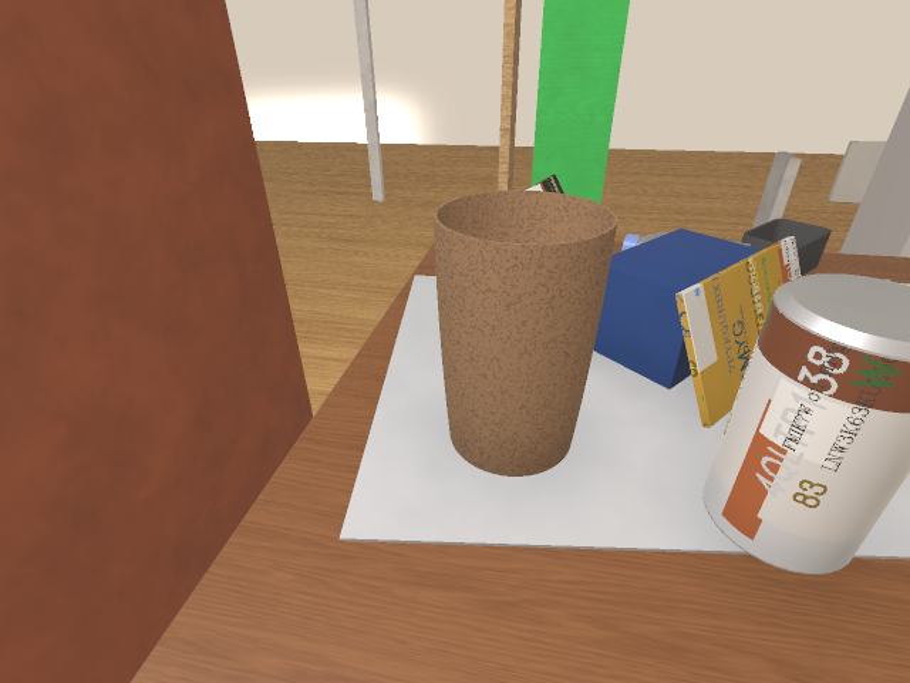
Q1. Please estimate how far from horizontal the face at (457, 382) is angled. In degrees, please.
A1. 87 deg

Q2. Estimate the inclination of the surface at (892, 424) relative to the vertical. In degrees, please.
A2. 0 deg

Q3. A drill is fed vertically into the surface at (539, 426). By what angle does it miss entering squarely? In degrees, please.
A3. 87 deg

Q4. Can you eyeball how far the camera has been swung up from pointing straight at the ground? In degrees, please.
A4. 59 deg

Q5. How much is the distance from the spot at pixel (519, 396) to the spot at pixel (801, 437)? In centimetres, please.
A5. 11 centimetres

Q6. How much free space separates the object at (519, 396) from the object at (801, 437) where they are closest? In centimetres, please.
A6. 7 centimetres

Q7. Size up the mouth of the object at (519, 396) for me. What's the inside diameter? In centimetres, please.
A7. 8 centimetres

